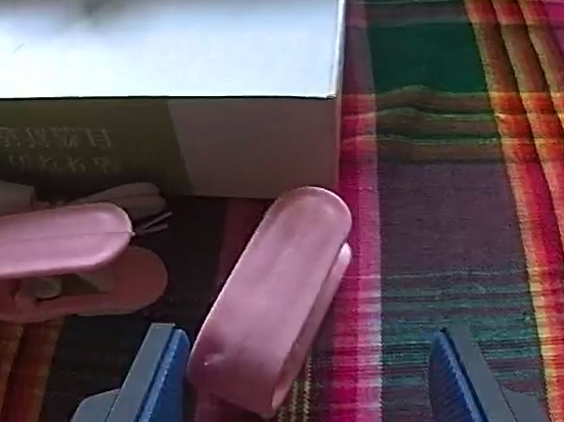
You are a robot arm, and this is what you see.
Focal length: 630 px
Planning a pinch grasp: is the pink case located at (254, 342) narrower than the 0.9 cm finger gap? No
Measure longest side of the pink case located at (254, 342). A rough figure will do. 5 cm
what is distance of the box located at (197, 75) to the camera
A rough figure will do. 20 cm
